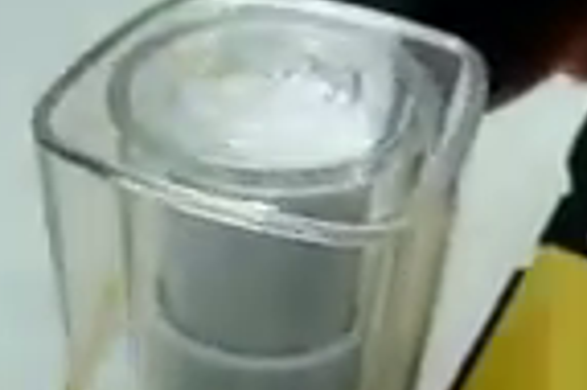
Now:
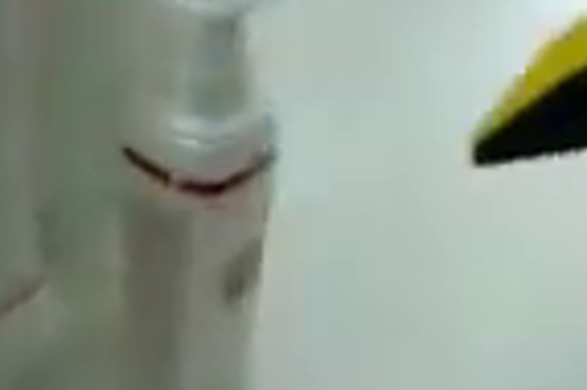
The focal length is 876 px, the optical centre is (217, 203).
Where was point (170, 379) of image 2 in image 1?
out of view
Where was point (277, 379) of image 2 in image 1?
out of view
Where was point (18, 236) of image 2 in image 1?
out of view
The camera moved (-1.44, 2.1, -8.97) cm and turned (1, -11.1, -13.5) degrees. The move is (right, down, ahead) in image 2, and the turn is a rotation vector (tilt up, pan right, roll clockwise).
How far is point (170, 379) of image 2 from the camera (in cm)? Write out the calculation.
In image 1: out of view, so can't triangulate
Estimated depth ≈ 22.4 cm
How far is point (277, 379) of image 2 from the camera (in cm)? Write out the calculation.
In image 1: out of view, so can't triangulate
Estimated depth ≈ 24.8 cm
